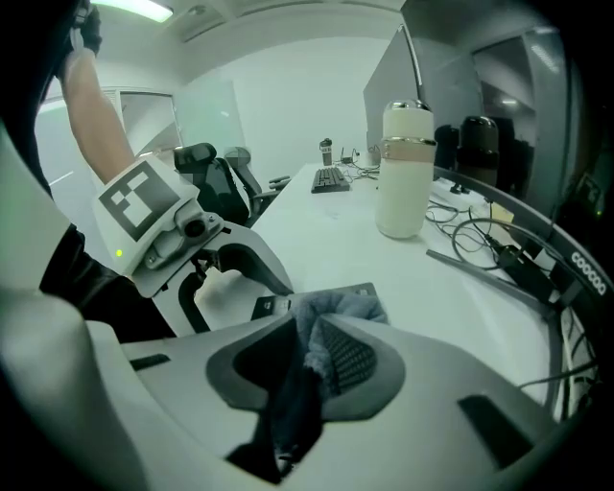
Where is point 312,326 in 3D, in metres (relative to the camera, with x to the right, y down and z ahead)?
(0.004, 0.062, 0.099)

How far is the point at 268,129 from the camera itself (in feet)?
5.659

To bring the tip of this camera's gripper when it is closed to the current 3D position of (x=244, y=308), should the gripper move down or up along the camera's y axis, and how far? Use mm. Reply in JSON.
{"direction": "down", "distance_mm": 31}

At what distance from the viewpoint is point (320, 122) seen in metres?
1.570

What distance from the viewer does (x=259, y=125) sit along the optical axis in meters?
1.698

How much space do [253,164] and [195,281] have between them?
96.35 inches

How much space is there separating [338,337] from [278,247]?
0.667 ft

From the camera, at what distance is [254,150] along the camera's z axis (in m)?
1.926

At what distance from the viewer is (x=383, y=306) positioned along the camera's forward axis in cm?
14.2

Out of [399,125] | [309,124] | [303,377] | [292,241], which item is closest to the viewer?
[303,377]

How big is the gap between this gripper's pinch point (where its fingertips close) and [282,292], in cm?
5.3

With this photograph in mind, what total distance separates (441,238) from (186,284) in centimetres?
37.1

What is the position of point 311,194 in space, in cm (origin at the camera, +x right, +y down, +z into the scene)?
(1.7, -17.8, 51.0)

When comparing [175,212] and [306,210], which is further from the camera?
[306,210]

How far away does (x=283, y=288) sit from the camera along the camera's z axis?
0.155m

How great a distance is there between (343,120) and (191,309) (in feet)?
7.346

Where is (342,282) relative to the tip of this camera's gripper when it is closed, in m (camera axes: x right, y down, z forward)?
(0.054, -0.002, 0.073)

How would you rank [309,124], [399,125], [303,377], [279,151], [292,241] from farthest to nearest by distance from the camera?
[279,151]
[309,124]
[292,241]
[399,125]
[303,377]

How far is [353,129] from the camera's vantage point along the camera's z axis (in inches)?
60.94

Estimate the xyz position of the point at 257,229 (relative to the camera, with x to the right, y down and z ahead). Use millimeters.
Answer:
(-121, -33, 343)

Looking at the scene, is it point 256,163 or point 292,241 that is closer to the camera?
point 292,241

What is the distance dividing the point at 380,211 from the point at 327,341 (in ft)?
0.725

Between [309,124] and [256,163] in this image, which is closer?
[309,124]

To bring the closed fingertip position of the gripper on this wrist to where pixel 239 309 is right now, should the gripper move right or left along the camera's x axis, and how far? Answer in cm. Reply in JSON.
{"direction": "left", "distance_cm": 8.0}

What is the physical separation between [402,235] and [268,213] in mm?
351

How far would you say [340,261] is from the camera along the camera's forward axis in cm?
21.2

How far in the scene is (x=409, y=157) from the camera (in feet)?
0.498
